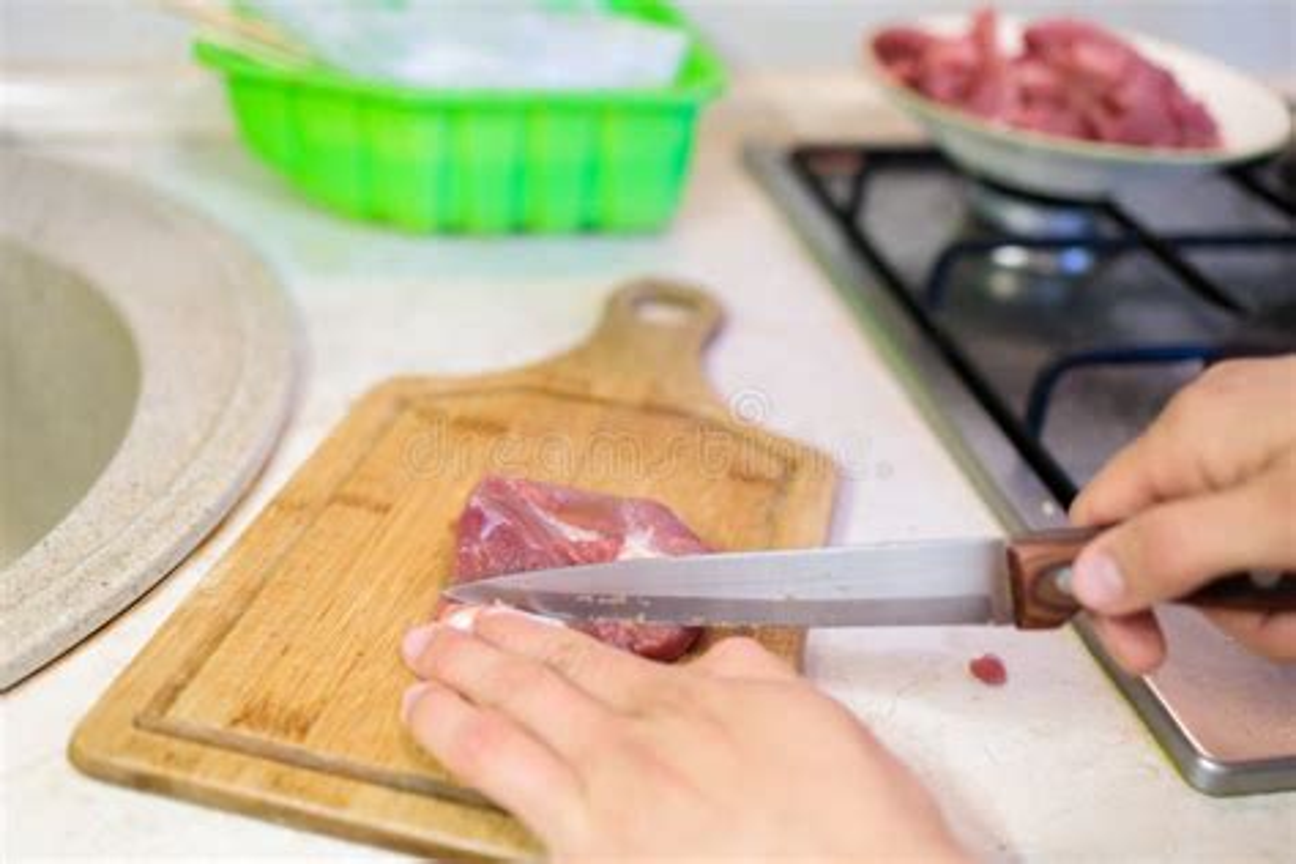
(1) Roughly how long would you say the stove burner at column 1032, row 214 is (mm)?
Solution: Estimated 68 mm.
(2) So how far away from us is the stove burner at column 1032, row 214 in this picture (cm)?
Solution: Around 101.7 cm.
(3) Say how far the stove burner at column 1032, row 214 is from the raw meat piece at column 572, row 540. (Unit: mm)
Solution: ~386 mm
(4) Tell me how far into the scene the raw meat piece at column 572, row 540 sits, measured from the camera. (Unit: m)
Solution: Maybe 0.746 m.
